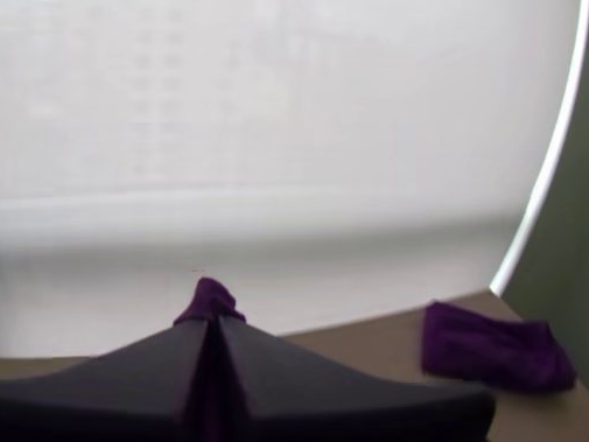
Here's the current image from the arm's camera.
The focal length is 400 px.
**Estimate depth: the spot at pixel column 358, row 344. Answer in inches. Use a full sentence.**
The distance between the lens and the spot at pixel column 358, row 344 is 26.4 inches.

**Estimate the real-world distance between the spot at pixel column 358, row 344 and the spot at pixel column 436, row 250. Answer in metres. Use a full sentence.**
A straight line from the spot at pixel column 358, row 344 to the spot at pixel column 436, row 250 would be 0.343 metres long.

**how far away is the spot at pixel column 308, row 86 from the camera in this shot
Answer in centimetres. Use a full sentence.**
The spot at pixel column 308, row 86 appears at a camera distance of 54.9 centimetres.

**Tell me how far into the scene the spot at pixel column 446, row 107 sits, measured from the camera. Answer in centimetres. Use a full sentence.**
Relative to the camera, the spot at pixel column 446, row 107 sits at a depth of 69.5 centimetres.

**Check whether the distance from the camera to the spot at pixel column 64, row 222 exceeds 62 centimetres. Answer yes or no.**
no

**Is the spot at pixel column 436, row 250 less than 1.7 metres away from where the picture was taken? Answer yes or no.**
yes

